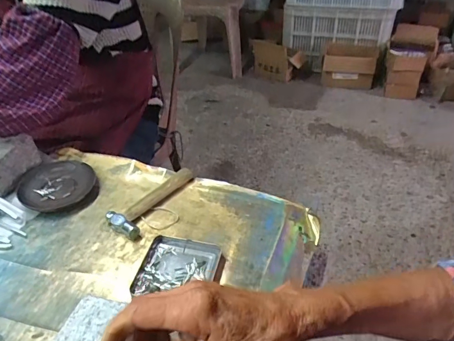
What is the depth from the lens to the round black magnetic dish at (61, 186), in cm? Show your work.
Edge pixels: (16, 194), (96, 178)
Actual size parallel to the image plane ≈ 13.7 cm
Size in pixels = √((96 - 16)² + (194 - 178)²) = 82 px
Focal length ≈ 380 px
Distance = focal length × actual size / size in pixels = 380 × 13.7 / 82 = 63.5 cm
